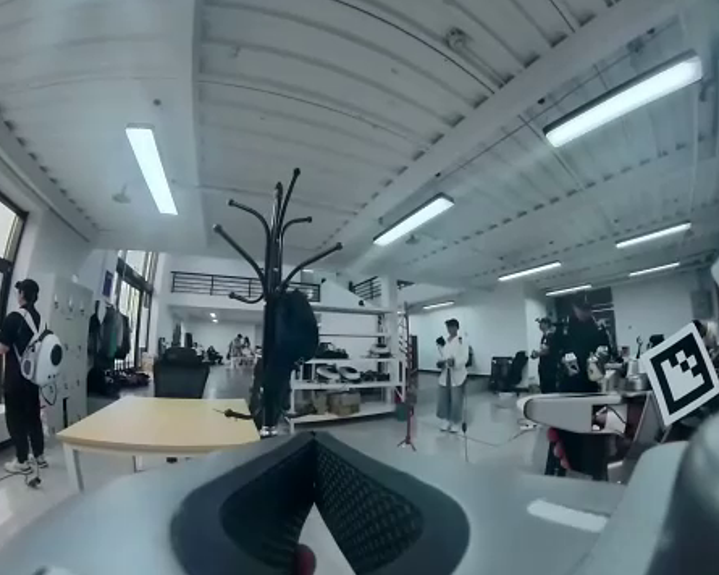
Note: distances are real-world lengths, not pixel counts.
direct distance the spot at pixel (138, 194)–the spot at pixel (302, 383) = 323 centimeters
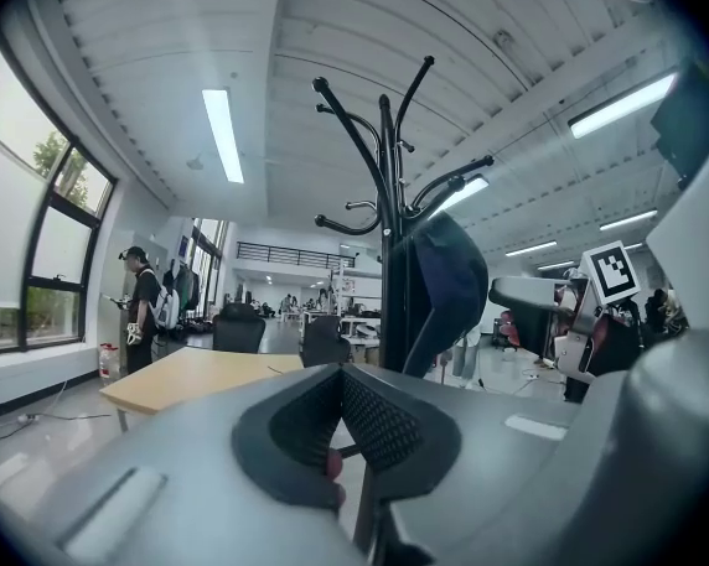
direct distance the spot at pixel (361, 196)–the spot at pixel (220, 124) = 204 centimeters
